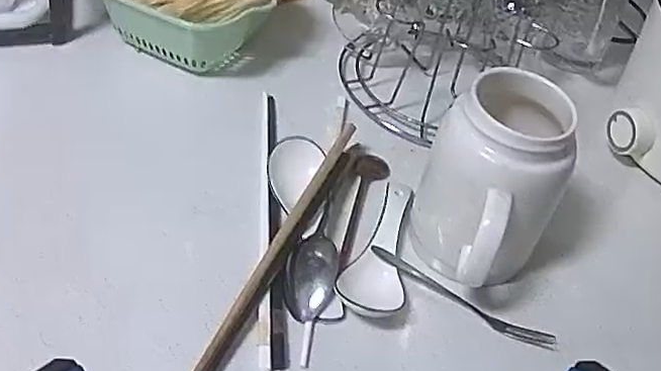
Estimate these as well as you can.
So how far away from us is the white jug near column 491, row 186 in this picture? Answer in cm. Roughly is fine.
About 43 centimeters
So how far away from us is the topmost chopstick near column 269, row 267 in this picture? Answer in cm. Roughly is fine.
About 46 centimeters
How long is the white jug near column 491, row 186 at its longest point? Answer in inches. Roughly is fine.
About 6 inches
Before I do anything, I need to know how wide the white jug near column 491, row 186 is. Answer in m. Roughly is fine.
About 0.08 meters
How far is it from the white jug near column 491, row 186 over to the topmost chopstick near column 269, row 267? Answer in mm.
About 141 millimeters
